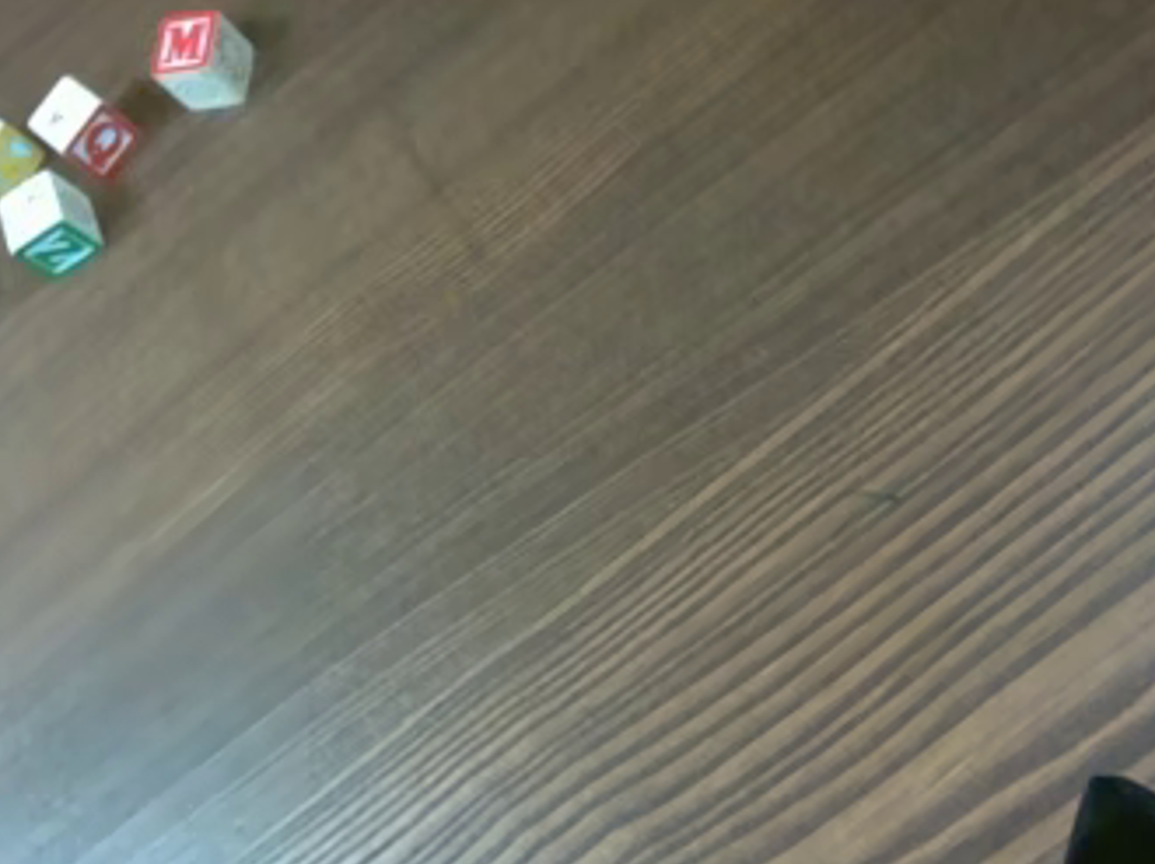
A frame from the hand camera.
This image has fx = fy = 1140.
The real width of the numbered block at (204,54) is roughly 4.4 centimeters.
